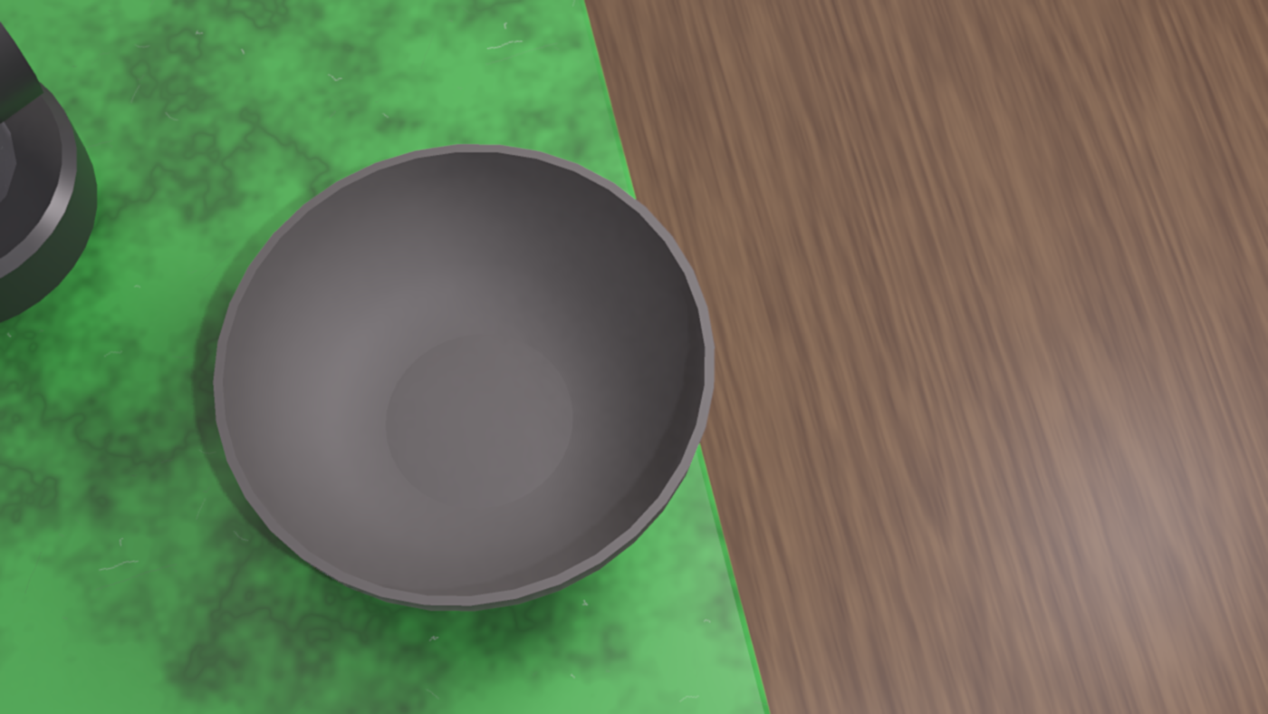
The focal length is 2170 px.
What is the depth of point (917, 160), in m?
1.757
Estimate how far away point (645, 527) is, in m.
0.671
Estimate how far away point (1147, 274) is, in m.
1.709
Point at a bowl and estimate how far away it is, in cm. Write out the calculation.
Position in the image: (465, 377)
Endpoints: (214, 377), (713, 377)
Size in pixels = 713 − 214 = 499 px
Real size ≈ 16.0 cm
Depth = focal length × real size ÷ size in pixels = 2170 × 16.0 ÷ 499 = 69.6 cm
